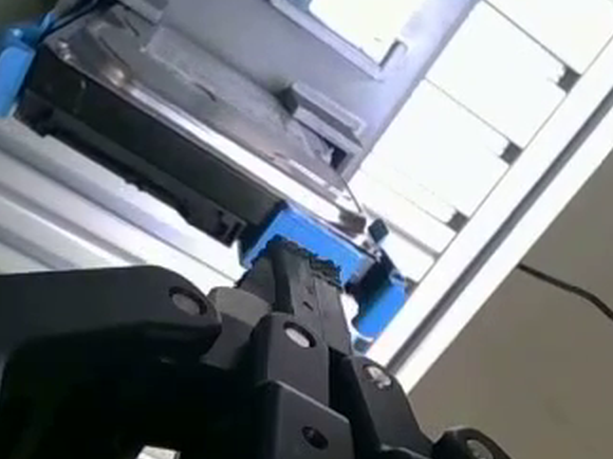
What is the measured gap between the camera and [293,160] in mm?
208

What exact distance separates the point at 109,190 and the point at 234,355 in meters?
0.242

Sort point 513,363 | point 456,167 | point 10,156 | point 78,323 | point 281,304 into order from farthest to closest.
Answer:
point 513,363 > point 456,167 > point 10,156 > point 281,304 > point 78,323

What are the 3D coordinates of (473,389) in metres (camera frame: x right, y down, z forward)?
(0.312, 0.302, 1.403)

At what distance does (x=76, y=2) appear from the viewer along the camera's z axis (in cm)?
30.2

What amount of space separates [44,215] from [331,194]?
0.188 meters

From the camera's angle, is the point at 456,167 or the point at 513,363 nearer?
the point at 456,167

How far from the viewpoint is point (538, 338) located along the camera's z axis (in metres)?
1.378

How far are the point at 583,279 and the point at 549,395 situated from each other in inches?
9.70

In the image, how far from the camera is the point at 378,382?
126 mm

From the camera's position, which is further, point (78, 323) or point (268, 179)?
point (268, 179)

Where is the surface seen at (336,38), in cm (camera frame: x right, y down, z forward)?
(1.2, -7.5, 31.2)

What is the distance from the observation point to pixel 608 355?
1.413 m

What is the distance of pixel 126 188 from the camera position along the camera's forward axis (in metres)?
0.342

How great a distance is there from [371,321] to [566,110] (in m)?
0.202

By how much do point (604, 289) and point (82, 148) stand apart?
1.314 m

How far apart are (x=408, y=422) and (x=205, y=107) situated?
0.359ft

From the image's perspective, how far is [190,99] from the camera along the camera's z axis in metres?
0.195

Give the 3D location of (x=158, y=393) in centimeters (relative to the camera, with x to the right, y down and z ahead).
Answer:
(-2.2, 2.4, 10.7)

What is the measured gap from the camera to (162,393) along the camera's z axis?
0.107m

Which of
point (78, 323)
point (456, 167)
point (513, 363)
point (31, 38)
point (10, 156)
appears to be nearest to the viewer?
point (78, 323)

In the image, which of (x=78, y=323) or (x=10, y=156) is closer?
(x=78, y=323)

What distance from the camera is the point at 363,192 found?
1.162 ft
